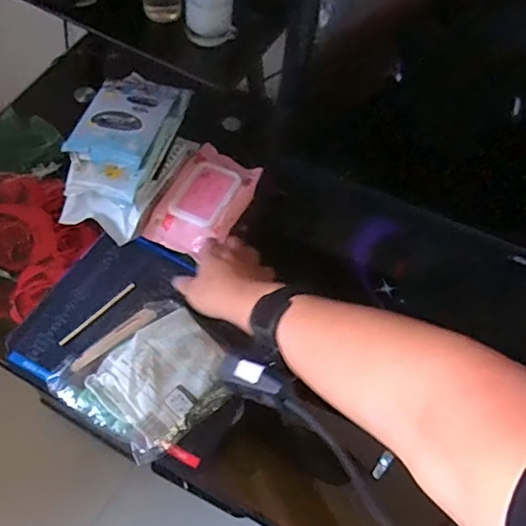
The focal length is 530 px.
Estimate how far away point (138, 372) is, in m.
0.551
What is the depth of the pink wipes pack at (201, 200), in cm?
66.7
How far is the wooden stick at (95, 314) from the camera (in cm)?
62.2
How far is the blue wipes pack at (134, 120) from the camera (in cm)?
63.6
